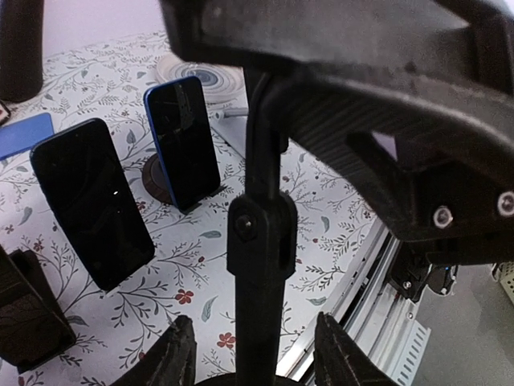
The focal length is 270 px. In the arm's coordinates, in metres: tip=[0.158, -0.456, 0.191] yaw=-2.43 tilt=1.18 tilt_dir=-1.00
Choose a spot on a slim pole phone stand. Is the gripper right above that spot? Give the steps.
Slim pole phone stand: pixel (154, 181)
Going straight down, the gripper lands at: (255, 327)
Gap right in the image ~ -0.076 m
Gap up in the image ~ 0.201 m
Image right, in the arm's axes = (cos(yaw), sin(yaw)) = (cos(-2.43), sin(-2.43)) = (-0.757, -0.653)
Image up, in the arm's axes = (-sin(yaw), cos(yaw)) = (0.653, -0.757)
Move = gap right * image right + gap up * image up = -0.076 * (-0.757, -0.653) + 0.201 * (0.653, -0.757) = (0.189, -0.103) m
New position = tip + move = (0.158, -0.456) + (0.189, -0.103) = (0.347, -0.559) m
Length of the move = sqrt(0.189**2 + (-0.103)**2) = 0.215 m
Lined up (within 0.02 m)? 0.215 >= 0.02, so no
